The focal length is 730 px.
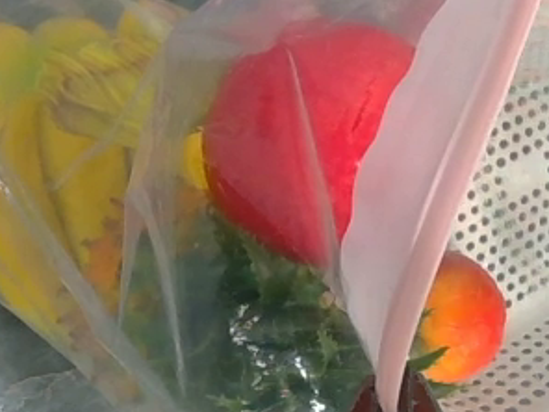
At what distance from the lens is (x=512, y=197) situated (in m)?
0.48

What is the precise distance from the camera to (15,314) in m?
0.36

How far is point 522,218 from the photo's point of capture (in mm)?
489

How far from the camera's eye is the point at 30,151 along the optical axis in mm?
287

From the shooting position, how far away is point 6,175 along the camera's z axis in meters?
0.29

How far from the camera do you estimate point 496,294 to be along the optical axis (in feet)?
1.32

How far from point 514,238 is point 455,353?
5.27 inches

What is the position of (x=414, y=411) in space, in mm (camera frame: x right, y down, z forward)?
(23, 34, 116)

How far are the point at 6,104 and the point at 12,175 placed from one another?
2.5cm

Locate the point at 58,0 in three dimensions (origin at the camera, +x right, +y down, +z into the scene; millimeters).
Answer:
(-96, -92, 366)

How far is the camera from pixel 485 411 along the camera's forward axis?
42.6 centimetres

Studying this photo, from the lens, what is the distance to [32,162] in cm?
28.7

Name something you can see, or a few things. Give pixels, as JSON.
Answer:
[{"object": "bag", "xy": [410, 182]}]
